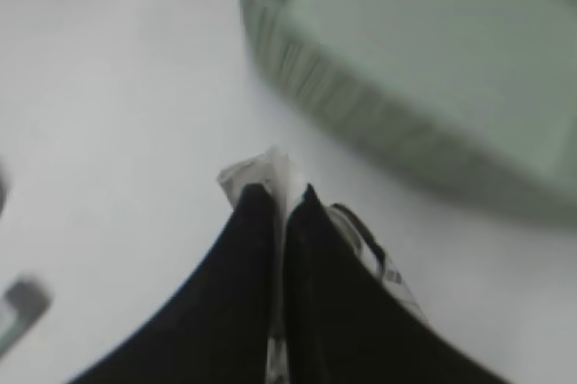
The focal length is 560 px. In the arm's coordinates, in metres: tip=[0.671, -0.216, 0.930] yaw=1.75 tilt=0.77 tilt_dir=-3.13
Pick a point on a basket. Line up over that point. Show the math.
Basket: at (450, 9)
Spot straight below the gripper: (223, 273)
Gap right in the image: about 0.125 m
Gap up in the image: about 0.144 m
Image right, in the arm's axes = (cos(yaw), sin(yaw)) = (cos(1.75), sin(1.75)) = (-0.178, 0.984)
Image up, in the arm's axes = (-sin(yaw), cos(yaw)) = (-0.984, -0.178)
Move = gap right * image right + gap up * image up = 0.125 * (-0.178, 0.984) + 0.144 * (-0.984, -0.178) = (-0.164, 0.097) m
New position = tip + move = (0.671, -0.216) + (-0.164, 0.097) = (0.507, -0.119) m
Distance to move = sqrt((-0.164)^2 + 0.097^2) = 0.191 m
Lined up before the move (within 0.02 m)? 0.191 >= 0.02, so no
